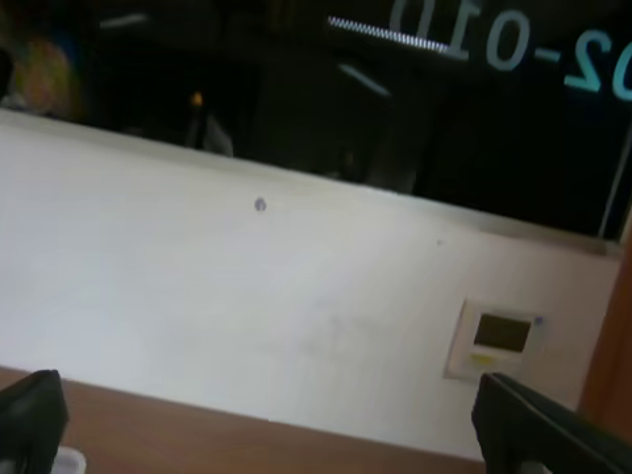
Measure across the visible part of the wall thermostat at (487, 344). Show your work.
Physical span ≈ 13.3 cm
Opposite edges: (454, 337), (535, 355)
Span in the image = √((535 − 454)² + (355 − 337)²) = 83 px
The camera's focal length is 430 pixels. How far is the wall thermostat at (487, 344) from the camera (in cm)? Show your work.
Depth = focal length × physical span / span in the image = 430 × 13.3 / 83 = 68.9 cm
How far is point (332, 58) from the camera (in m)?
0.625
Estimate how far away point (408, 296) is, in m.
0.658
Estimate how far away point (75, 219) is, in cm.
64.5
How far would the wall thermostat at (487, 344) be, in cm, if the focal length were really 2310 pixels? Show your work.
Depth = focal length × physical span / span in the image = 2310 × 13.3 / 83 = 370.2 cm
